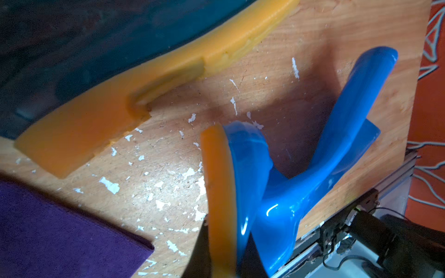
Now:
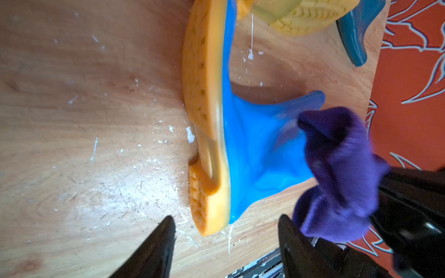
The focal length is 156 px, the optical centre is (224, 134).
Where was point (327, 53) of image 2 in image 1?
out of view
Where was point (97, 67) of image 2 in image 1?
out of view
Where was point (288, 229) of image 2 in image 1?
on the gripper
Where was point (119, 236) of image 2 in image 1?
out of view
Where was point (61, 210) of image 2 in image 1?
out of view
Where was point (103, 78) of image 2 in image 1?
out of view
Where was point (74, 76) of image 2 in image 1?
out of view
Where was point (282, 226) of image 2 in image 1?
on the gripper
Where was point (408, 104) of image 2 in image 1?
out of view
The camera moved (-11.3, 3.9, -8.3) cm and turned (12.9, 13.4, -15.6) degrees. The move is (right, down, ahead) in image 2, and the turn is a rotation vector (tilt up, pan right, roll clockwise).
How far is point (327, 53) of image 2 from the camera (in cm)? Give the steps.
In image 1: out of view, so can't triangulate
Depth by eye ≈ 33.6 cm
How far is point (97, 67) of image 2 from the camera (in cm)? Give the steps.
In image 1: out of view, so can't triangulate
Depth by eye ≈ 13.7 cm
